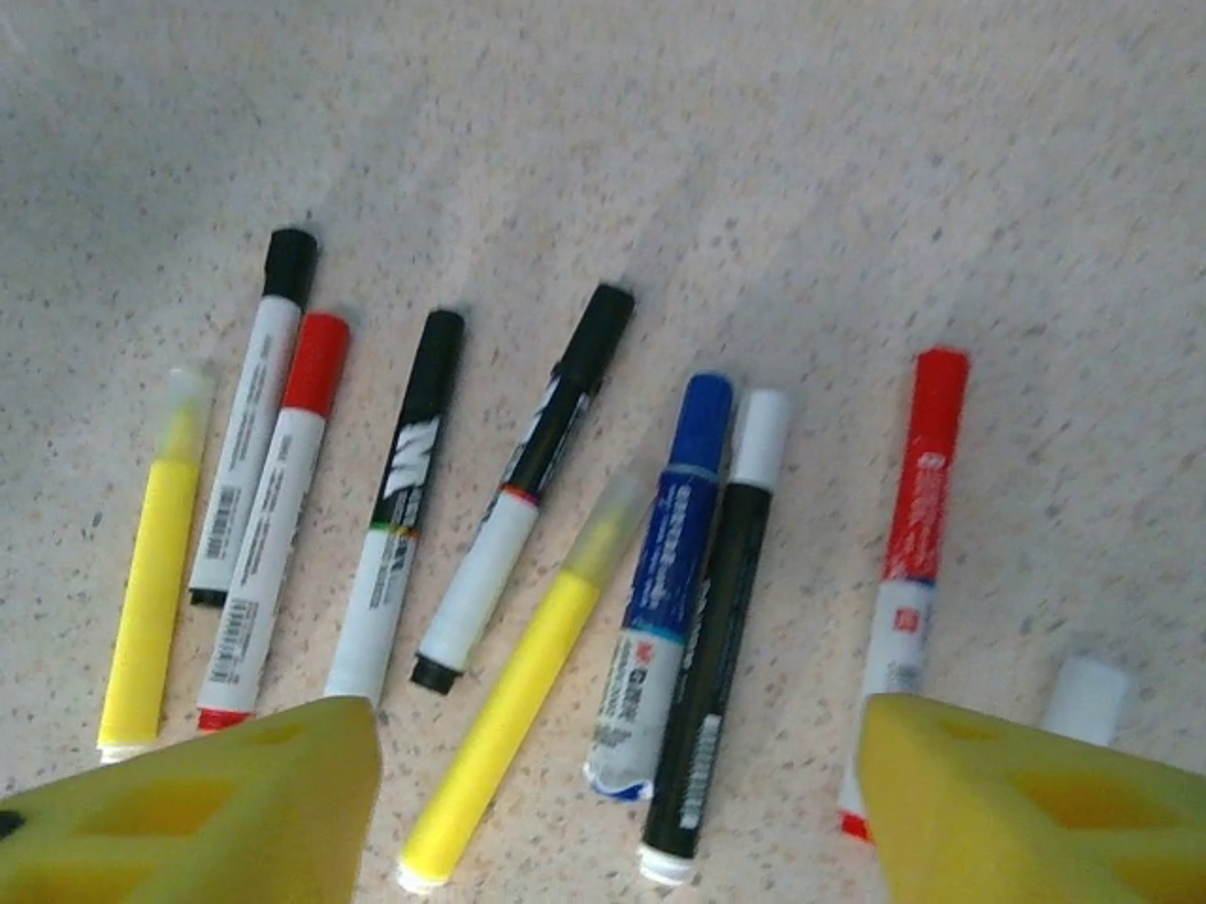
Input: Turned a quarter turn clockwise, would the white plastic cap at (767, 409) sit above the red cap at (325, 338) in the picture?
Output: no
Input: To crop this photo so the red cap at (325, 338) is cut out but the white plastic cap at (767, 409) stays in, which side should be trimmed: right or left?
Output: left
